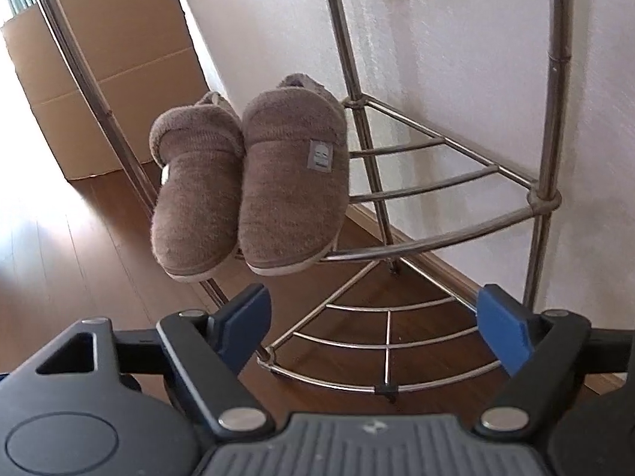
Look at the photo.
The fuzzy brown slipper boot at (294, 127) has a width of 0.110 meters.
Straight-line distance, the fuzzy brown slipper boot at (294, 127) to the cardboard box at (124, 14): 1.094 meters.
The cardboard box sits 1.148 meters from the camera.
